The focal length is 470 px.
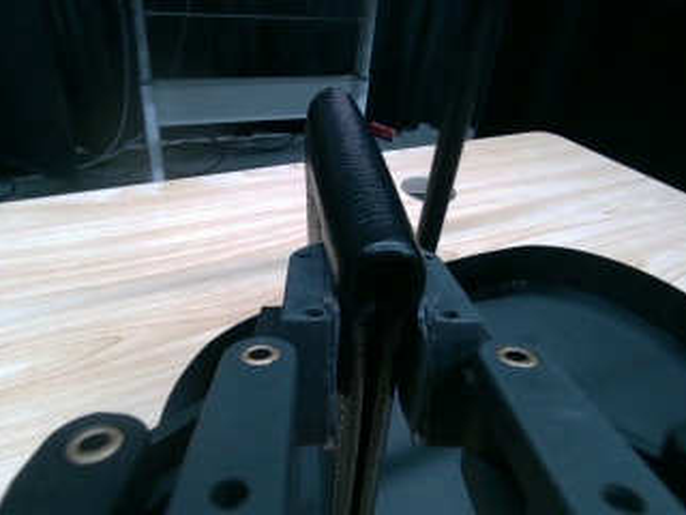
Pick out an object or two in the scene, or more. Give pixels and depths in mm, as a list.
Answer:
- black strap [354, 198]: 95 mm

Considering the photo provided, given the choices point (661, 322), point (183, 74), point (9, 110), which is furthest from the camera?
point (183, 74)

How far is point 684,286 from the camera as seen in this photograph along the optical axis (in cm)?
34.3

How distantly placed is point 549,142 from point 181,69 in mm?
1420

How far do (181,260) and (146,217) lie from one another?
0.062m

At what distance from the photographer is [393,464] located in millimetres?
202

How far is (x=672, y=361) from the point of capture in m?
0.274

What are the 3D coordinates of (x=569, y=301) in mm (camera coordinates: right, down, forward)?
(145, 28, 307)

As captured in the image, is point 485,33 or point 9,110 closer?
point 485,33

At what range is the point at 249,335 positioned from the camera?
0.218 metres

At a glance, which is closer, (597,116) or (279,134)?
(597,116)

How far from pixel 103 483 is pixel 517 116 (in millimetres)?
1494

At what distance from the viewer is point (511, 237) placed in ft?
1.224

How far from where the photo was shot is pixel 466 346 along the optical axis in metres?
0.077

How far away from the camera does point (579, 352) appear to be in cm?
27.1

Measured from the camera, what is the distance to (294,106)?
5.282 feet

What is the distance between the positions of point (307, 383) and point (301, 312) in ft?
0.039

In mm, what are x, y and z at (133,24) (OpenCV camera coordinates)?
(-610, -679, 1315)
